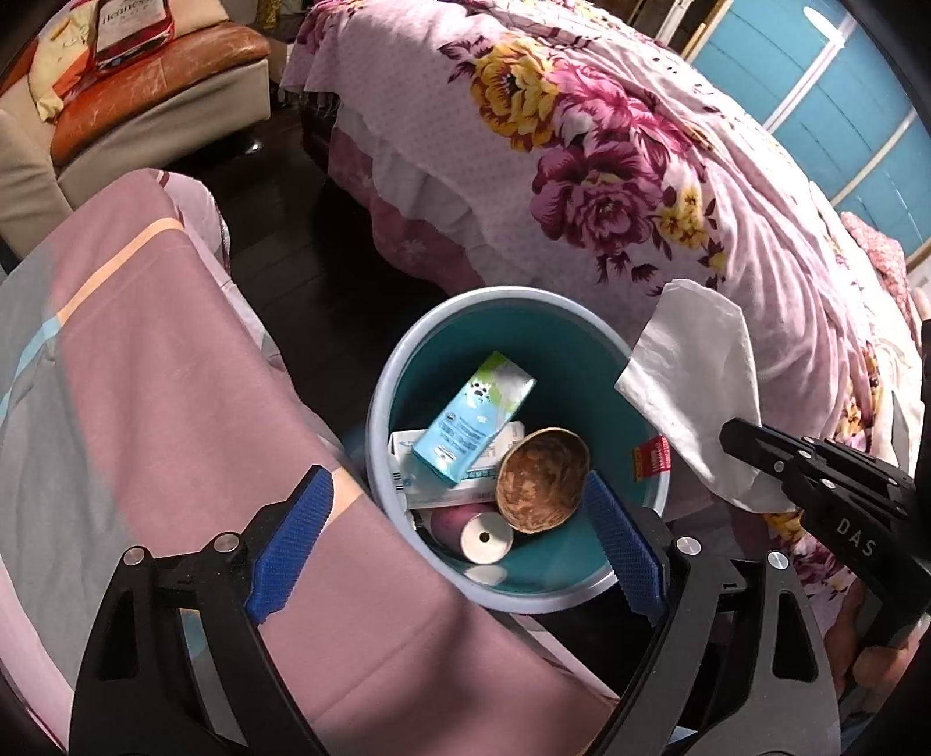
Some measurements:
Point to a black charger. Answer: I don't see any black charger in this image.
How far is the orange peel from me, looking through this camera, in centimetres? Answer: There isn't an orange peel in this view.
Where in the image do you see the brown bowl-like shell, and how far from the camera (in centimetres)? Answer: (542, 480), 34.6 cm
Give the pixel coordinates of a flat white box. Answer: (427, 492)
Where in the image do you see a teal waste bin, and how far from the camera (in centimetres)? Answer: (443, 332), 25.6 cm
